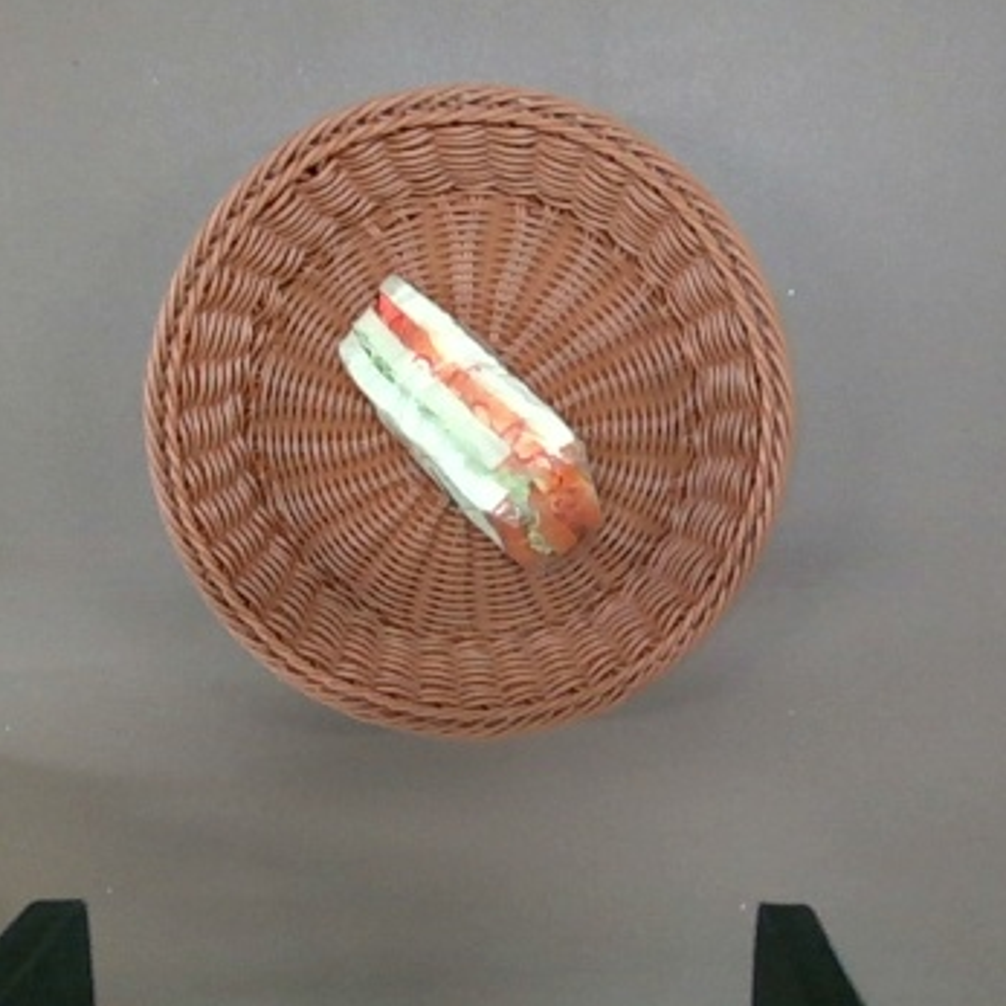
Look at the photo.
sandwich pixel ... <465, 421>
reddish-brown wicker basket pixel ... <250, 560>
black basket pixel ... not in this picture
